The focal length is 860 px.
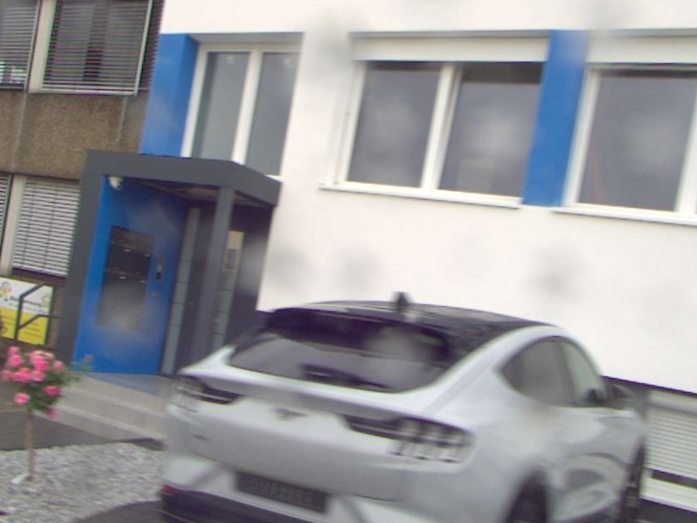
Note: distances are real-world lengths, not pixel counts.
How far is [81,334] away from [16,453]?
319 centimetres

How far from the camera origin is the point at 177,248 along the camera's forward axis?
11358mm

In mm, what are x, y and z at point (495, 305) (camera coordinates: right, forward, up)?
(1489, 8743, -437)

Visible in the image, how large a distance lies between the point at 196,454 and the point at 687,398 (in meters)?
5.45

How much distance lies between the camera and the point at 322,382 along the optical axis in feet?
12.5

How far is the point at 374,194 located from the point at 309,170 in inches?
35.6

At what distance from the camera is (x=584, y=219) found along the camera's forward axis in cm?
843

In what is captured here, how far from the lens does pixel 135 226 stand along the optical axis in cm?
1067

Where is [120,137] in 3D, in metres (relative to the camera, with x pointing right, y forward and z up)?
(-3.79, 14.39, 1.96)

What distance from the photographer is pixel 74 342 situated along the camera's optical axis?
9.98 m

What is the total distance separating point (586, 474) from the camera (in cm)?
499

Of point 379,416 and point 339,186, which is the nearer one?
point 379,416

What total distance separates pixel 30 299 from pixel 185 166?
6.71 m

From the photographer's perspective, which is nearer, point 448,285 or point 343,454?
point 343,454

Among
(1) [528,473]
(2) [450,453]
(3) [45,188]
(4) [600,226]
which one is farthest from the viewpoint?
(3) [45,188]

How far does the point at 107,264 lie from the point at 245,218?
1808mm

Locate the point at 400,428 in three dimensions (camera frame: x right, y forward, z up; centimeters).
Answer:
(22, 356, -67)

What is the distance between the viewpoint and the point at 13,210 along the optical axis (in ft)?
51.4

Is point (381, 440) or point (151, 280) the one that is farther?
point (151, 280)

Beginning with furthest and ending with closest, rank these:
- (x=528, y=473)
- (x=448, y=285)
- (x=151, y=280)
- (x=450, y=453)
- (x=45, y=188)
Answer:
(x=45, y=188)
(x=151, y=280)
(x=448, y=285)
(x=528, y=473)
(x=450, y=453)

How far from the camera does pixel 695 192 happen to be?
8.30 metres

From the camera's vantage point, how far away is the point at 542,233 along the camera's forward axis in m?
8.63

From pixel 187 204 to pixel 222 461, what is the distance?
7880mm
